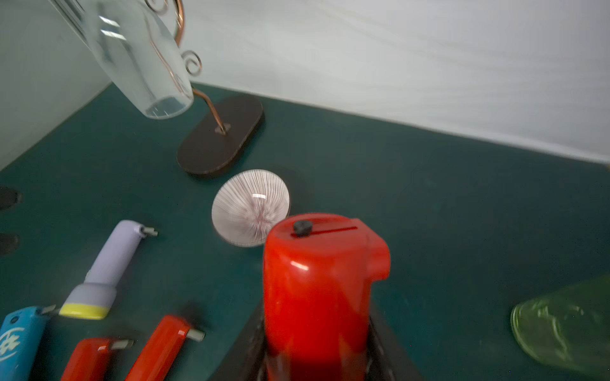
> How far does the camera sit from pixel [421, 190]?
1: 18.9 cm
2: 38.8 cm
2: 38.8 cm
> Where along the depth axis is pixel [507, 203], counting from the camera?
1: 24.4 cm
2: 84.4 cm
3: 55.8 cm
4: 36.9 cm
4: 36.9 cm
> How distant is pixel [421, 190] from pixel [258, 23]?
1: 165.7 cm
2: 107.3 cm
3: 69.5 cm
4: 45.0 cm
4: 45.0 cm
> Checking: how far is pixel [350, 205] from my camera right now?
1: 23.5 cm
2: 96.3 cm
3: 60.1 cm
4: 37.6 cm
4: 37.6 cm
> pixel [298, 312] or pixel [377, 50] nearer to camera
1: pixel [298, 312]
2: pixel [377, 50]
1: pixel [298, 312]
